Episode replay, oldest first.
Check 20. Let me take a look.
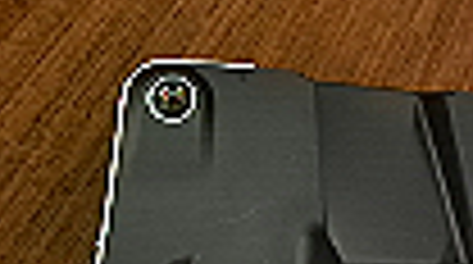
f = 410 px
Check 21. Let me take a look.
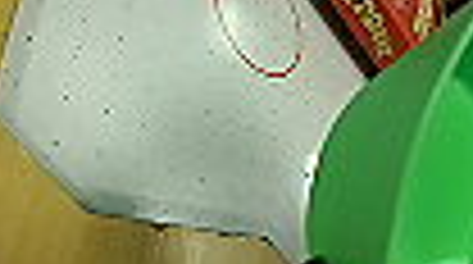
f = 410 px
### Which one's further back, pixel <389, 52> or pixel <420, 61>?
pixel <389, 52>

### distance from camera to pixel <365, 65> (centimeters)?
52.3 centimetres

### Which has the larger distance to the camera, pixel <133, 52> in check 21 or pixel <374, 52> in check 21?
pixel <374, 52> in check 21

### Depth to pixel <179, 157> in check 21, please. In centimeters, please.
28.4 centimetres

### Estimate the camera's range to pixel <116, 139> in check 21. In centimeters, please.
25.2 centimetres

